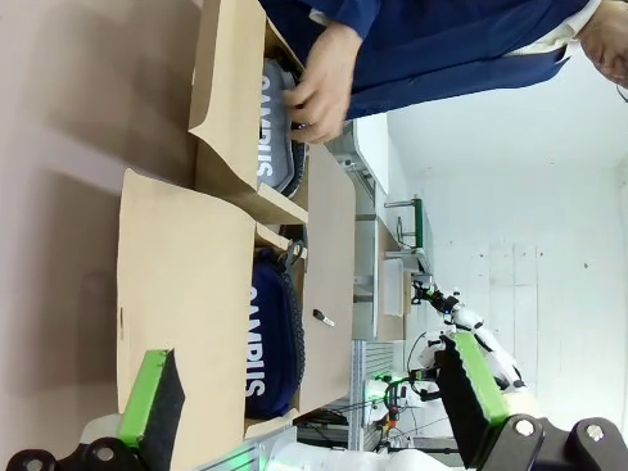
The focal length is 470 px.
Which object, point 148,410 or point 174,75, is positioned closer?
point 148,410

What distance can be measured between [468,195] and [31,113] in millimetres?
3917

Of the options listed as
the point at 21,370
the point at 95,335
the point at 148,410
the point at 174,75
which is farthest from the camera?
the point at 174,75

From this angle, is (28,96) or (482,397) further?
(28,96)

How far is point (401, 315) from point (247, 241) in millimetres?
2164

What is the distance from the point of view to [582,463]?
0.261 ft

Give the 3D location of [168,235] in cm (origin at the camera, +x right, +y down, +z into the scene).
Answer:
(-11.8, 0.0, 36.6)

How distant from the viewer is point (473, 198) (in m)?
3.880

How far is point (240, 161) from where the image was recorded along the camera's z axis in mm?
466

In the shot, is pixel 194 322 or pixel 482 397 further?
pixel 194 322

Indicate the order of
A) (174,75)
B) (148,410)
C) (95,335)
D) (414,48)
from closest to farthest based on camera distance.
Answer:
1. (148,410)
2. (95,335)
3. (174,75)
4. (414,48)

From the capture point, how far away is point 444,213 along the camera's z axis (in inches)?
154.85

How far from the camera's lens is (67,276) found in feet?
1.159

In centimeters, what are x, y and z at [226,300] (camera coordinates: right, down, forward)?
(-8.4, 6.3, 44.2)

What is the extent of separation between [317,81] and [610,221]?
3845 millimetres

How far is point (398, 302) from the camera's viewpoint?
2434 millimetres

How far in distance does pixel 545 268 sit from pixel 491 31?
3345 millimetres

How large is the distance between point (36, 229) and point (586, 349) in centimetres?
392.6

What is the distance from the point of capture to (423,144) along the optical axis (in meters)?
3.675

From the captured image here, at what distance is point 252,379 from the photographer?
0.576 m

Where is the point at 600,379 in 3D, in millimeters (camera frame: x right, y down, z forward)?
(2330, 1154, 3157)

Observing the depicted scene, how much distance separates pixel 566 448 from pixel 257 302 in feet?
1.697

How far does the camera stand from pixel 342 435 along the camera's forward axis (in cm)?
229.1
